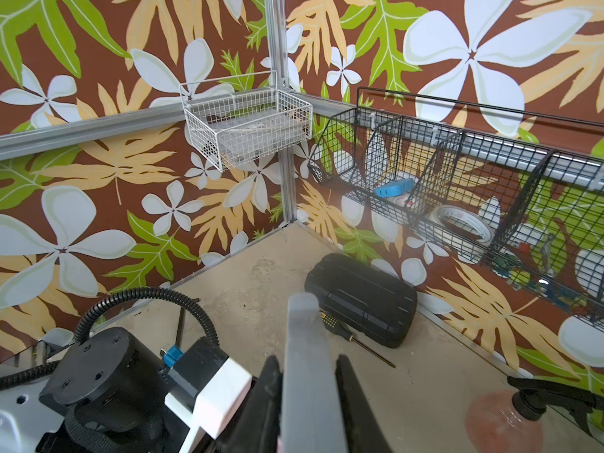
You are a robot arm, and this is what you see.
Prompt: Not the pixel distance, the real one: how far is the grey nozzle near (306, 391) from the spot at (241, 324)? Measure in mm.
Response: 584

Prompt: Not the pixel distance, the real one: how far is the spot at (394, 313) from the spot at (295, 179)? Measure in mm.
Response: 520

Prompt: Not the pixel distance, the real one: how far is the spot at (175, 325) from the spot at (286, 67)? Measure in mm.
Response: 682

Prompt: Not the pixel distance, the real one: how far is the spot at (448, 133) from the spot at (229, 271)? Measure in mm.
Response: 622

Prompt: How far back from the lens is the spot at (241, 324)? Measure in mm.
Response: 608

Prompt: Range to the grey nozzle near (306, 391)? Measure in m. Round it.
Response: 0.07

